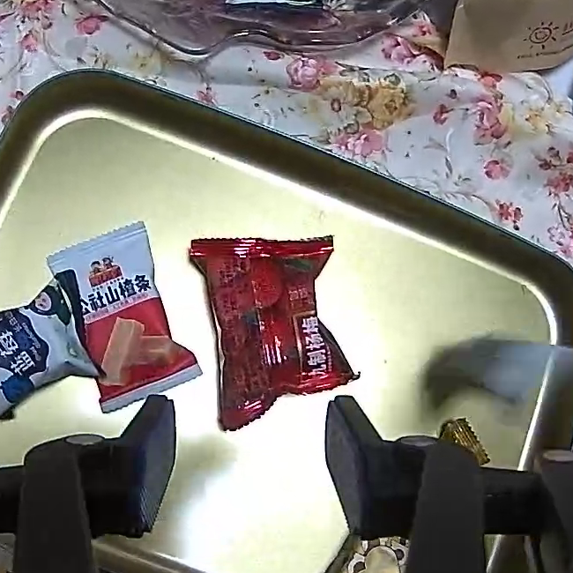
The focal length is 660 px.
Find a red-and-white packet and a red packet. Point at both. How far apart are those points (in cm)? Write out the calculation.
Red-and-white packet: pixel (126, 318), depth ≈ 28.1 cm
Red packet: pixel (271, 318), depth ≈ 27.2 cm
Offset in the image plane ≈ 6.3 cm
Depth offset = 28.1 − 27.2 = 0.9 cm
Total distance = √(offset in the image plane² + depth offset²) = √(6.3² + 0.9²) = 6.4 cm
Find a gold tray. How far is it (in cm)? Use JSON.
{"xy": [157, 175], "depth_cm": 31.0}
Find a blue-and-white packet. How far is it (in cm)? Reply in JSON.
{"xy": [21, 357], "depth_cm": 25.9}
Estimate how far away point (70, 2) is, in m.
0.316
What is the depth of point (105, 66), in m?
0.315
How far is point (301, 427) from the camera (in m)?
0.291
